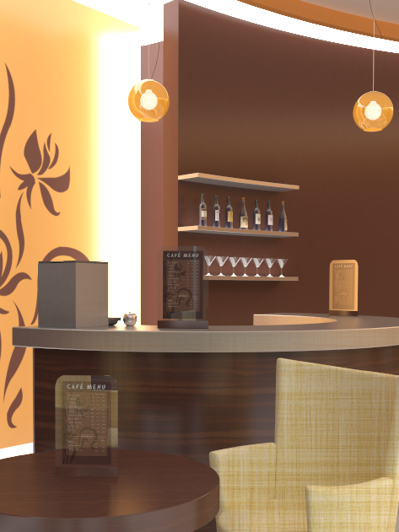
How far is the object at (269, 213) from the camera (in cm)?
706.5
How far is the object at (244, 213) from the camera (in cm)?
687.6
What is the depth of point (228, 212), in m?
6.71
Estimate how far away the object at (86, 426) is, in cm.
247.7
